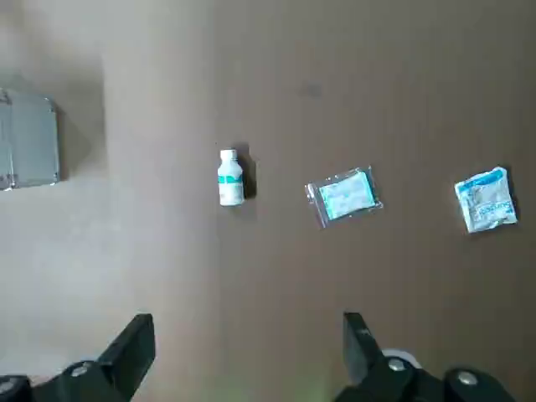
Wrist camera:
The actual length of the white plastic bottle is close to 10 cm.
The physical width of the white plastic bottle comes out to 4 cm.
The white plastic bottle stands 4 cm high.
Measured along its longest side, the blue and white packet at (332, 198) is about 12 cm.
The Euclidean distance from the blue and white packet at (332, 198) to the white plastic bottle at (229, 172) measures 20 cm.
